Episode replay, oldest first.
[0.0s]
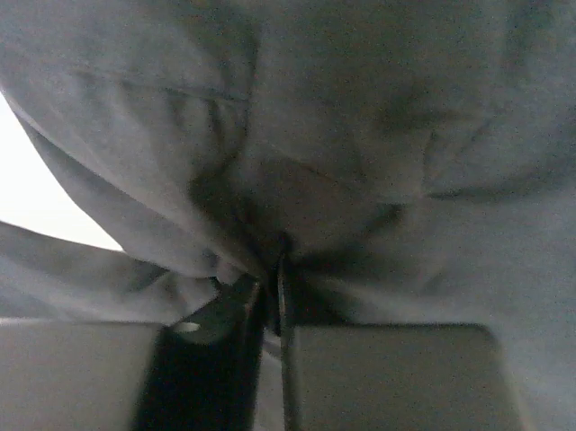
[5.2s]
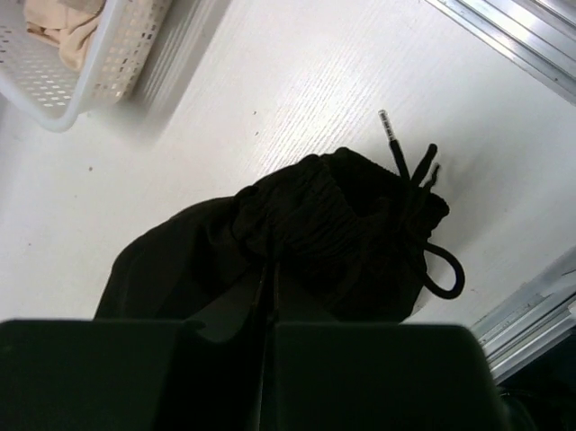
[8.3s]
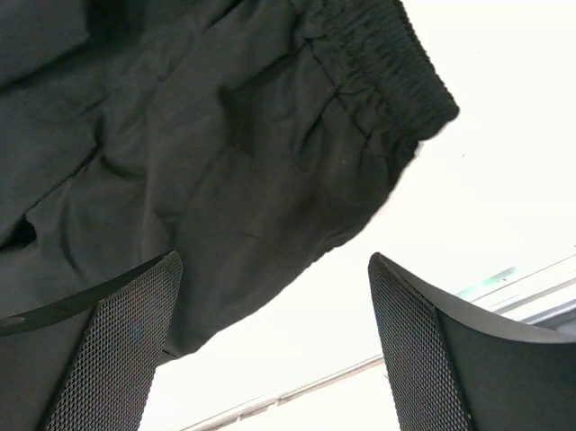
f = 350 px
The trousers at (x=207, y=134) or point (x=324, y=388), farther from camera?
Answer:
point (x=324, y=388)
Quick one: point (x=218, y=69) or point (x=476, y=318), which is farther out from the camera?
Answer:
point (x=218, y=69)
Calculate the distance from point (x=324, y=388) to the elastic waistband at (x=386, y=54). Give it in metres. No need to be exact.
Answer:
around 0.28 m
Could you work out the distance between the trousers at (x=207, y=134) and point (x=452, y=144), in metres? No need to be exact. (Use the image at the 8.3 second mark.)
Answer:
around 0.15 m
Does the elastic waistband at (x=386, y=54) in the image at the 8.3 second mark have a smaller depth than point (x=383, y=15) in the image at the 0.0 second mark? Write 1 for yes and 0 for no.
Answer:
0
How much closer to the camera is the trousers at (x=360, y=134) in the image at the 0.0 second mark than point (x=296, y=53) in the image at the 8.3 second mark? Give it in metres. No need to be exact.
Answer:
0.09 m
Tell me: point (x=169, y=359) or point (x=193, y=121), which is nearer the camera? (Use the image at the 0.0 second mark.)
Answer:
point (x=169, y=359)
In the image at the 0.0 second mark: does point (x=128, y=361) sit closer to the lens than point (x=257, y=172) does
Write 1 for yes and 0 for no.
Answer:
1
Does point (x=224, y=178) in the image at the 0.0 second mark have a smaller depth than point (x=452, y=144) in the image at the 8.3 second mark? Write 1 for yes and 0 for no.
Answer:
1
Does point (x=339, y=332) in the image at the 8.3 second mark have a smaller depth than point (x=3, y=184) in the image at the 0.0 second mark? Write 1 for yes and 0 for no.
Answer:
0
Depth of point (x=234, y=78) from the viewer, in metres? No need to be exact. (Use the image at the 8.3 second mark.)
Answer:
around 0.20 m
